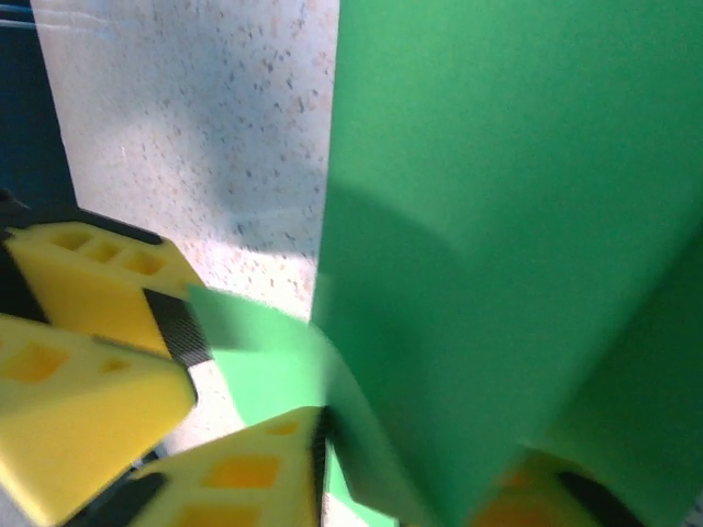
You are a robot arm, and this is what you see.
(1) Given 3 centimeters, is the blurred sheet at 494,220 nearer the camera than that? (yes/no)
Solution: No
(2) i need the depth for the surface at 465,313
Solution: 8.5 centimeters
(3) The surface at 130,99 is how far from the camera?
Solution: 26.9 centimeters
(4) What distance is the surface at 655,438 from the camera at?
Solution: 6.8 centimeters
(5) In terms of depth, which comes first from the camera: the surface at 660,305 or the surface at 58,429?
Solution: The surface at 660,305
